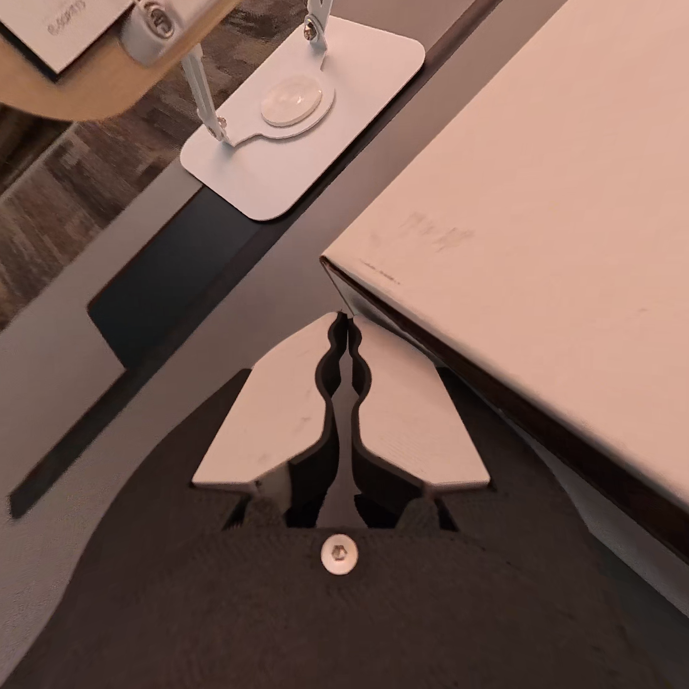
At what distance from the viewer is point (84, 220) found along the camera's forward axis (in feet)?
5.090

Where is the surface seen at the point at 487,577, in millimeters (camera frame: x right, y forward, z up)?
(22, 48, -35)

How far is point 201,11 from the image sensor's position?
14.2 cm

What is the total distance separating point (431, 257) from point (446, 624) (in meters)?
0.085

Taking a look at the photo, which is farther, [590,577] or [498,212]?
[498,212]

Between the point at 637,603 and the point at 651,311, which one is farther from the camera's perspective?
the point at 637,603

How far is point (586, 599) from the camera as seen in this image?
0.048 meters

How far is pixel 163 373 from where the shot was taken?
25.4 centimetres

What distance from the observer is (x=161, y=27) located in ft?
0.451

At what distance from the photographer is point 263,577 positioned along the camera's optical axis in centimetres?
4.8

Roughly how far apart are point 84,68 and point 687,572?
292mm

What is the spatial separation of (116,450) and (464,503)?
0.276 meters

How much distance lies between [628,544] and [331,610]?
0.129m

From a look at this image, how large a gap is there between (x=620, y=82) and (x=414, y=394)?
0.117 metres

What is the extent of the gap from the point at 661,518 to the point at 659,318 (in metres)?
0.043

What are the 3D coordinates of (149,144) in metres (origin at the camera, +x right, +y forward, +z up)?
(-0.996, 1.585, 1.028)

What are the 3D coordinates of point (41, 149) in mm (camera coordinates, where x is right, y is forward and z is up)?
(-1809, 1862, 1170)

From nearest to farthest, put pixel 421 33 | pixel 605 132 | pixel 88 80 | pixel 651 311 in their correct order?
pixel 651 311 → pixel 605 132 → pixel 88 80 → pixel 421 33

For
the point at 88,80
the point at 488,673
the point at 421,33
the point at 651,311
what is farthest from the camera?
the point at 421,33

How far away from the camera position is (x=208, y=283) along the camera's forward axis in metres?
0.269

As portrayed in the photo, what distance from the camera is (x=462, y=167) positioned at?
105mm

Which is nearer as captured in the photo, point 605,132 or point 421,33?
point 605,132

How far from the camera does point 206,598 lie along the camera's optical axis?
4.6 centimetres
